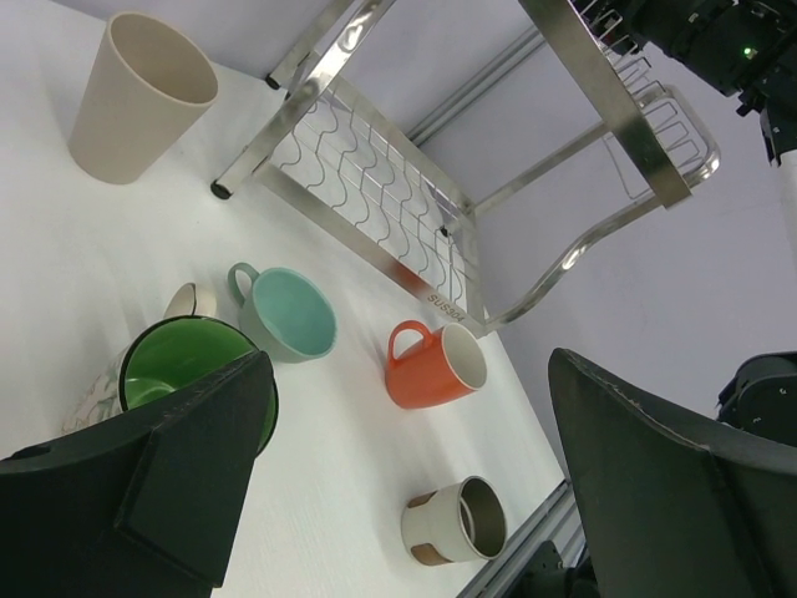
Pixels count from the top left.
When pixel columns are numbered from the left, which object has the smaller column index, the mint cup at x=289, y=312 or the white-and-brown cup at x=451, y=521?
=> the mint cup
From which side of the photo should a sideways-moving cover start so that the green-lined mug at x=187, y=355 stays visible longer than the white-and-brown cup at x=451, y=521, left or right?
=> right
Should someone behind the camera, looking the same way, grab the green-lined mug at x=187, y=355 with their left or right hand to avoid reaching across their body?
=> left
Treated as a south-up map, would the beige cup at x=140, y=94 lie to the north of the white-and-brown cup at x=451, y=521?
=> no
Imagine arms parked at each side of the frame. Which arm, right or left, would need to stretch more to reach the beige cup at x=140, y=94?
=> right
Is the beige cup at x=140, y=94's center x pixel coordinate greater than the mint cup at x=289, y=312's?
=> no
